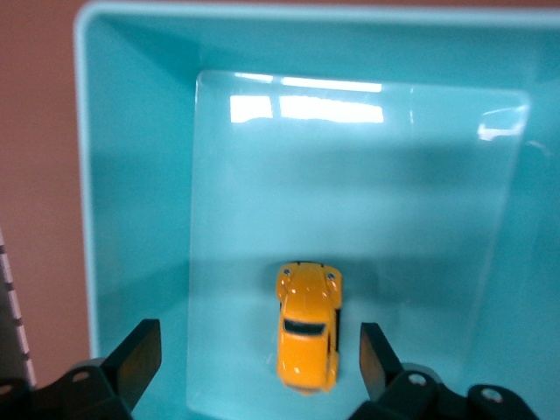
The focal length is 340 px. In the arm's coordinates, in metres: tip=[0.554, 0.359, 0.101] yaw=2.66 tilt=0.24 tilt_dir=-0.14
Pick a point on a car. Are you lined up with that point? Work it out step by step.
Car: at (308, 286)
Where the gripper would land: (294, 282)
Offset right in the picture ≈ 0.010 m
Offset up in the picture ≈ -0.002 m
Picture right, in the arm's axes = (cos(yaw), sin(yaw)) = (cos(2.66), sin(2.66)) = (-0.886, 0.463)
Picture up, in the arm's axes = (-sin(yaw), cos(yaw)) = (-0.463, -0.886)
Move = offset right × picture right + offset up × picture up = 0.010 × (-0.886, 0.463) + (-0.002) × (-0.463, -0.886) = (-0.008, 0.006) m
Target = tip + move = (0.554, 0.359) + (-0.008, 0.006) = (0.546, 0.365) m
Distance to move = √((-0.008)² + 0.006²) = 0.010 m
Lined up (within 0.02 m)? 0.010 < 0.02, so yes
